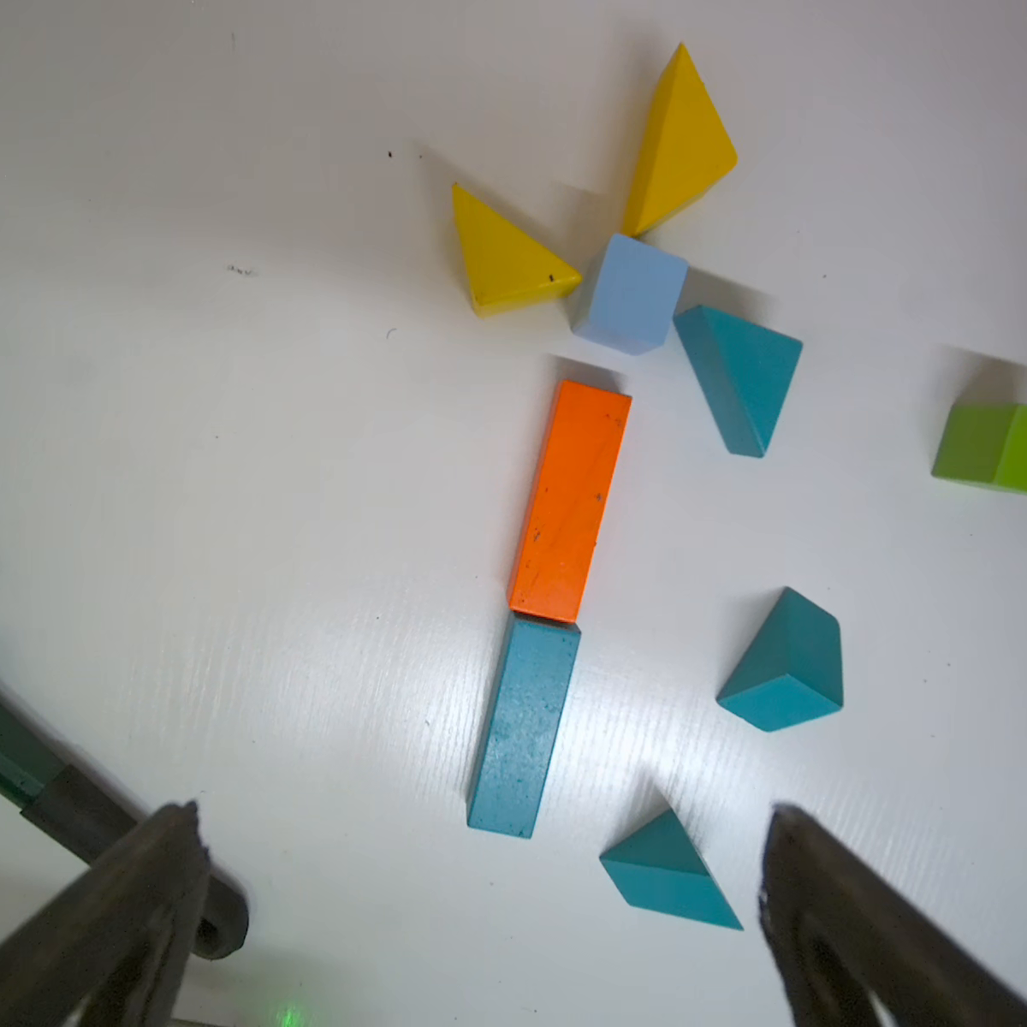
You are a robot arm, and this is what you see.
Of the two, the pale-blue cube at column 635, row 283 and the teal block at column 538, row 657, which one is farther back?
the teal block

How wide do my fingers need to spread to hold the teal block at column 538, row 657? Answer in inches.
1.1 in

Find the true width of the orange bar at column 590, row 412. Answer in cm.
2.9 cm

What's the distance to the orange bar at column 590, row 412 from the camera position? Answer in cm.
22.5 cm

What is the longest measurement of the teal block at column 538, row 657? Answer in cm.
9.0 cm

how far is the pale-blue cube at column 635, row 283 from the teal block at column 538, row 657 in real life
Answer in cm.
14.0 cm

